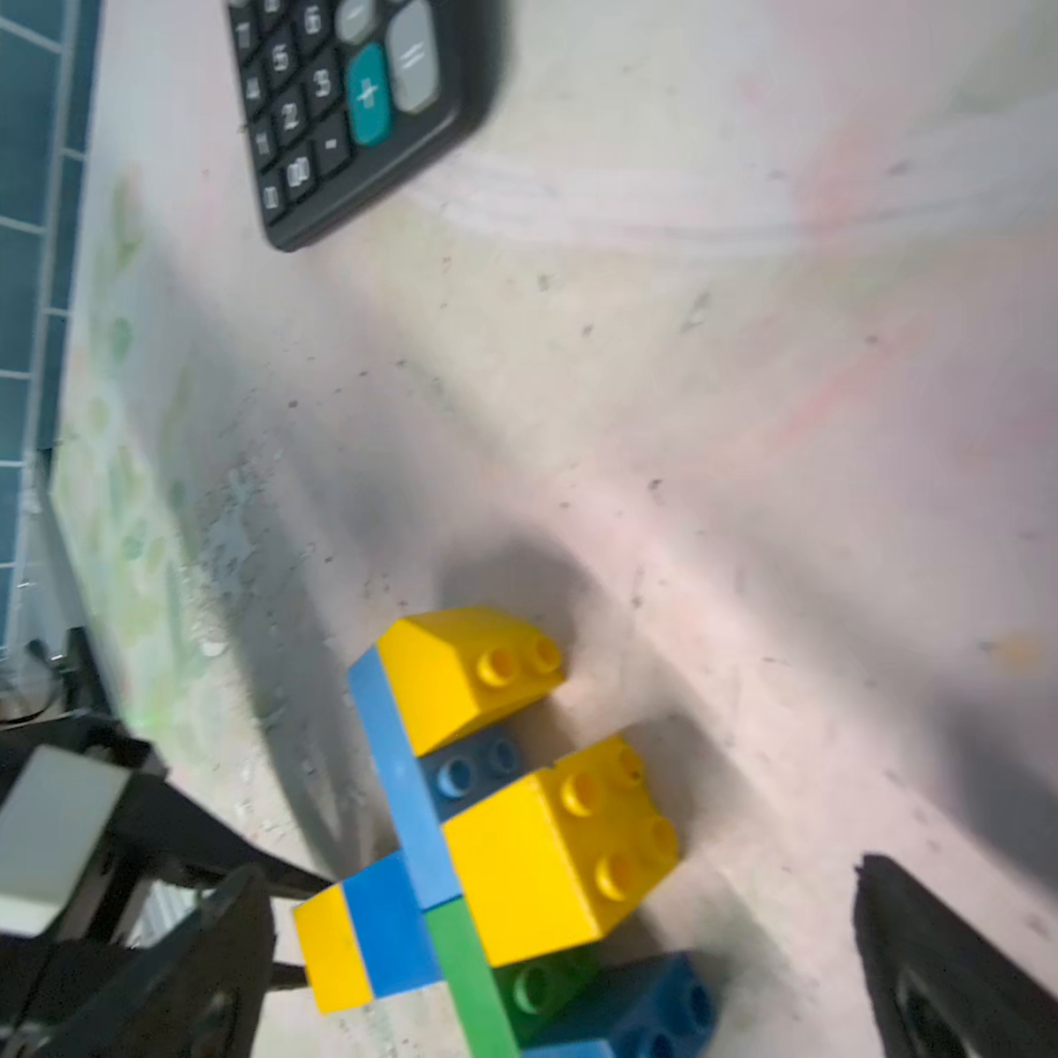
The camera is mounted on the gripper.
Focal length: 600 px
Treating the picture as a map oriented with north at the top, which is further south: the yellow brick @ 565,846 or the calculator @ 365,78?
The yellow brick
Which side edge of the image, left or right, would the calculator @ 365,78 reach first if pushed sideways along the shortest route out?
Left
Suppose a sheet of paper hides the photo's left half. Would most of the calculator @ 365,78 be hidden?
Yes
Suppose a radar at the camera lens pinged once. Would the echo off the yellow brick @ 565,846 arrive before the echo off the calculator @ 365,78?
Yes
